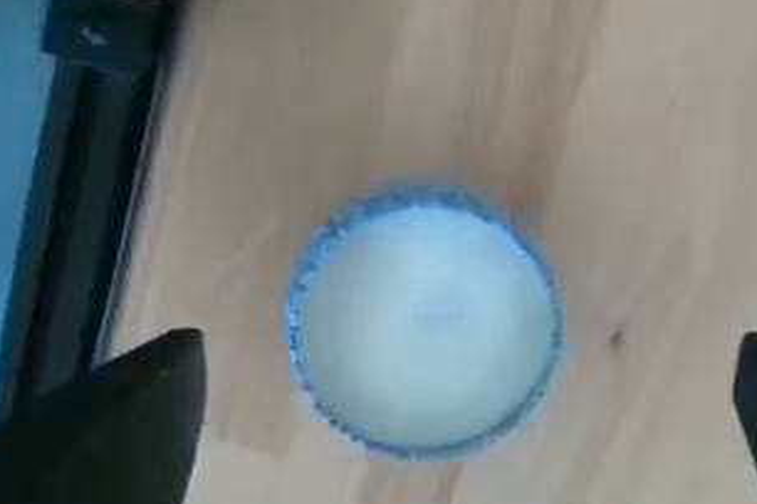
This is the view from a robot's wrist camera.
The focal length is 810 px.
To pick up the small white candle at (424, 324), how wide is it across, in mm?
Answer: 60
